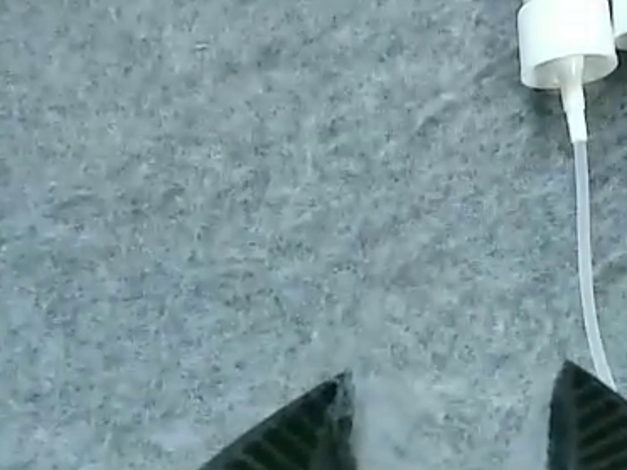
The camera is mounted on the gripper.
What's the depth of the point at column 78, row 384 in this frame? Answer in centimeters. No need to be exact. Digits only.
21
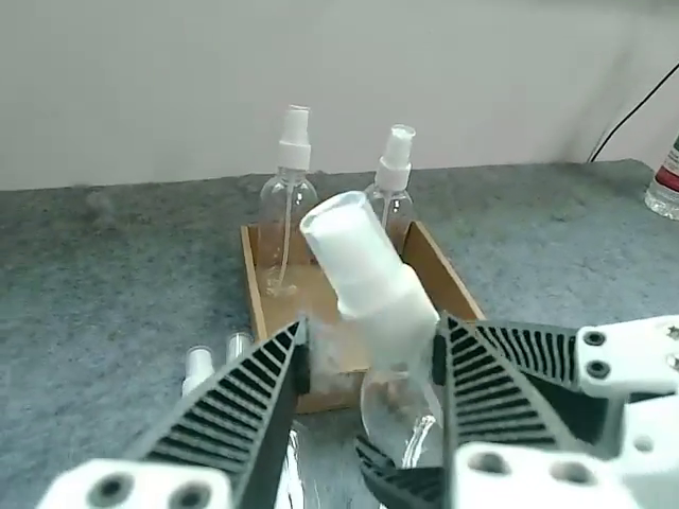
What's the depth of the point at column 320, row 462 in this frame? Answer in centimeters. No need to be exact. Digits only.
27
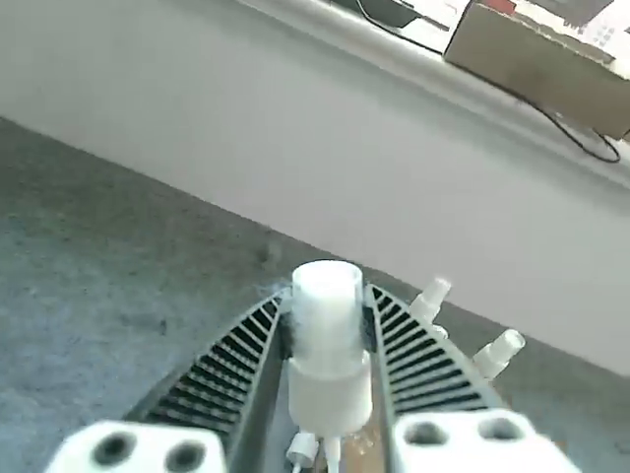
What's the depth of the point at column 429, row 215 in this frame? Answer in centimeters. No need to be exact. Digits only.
53
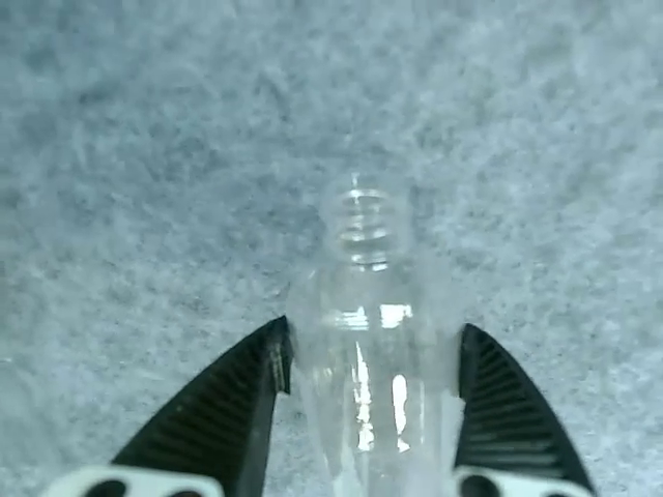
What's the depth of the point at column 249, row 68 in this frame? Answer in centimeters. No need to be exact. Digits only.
11
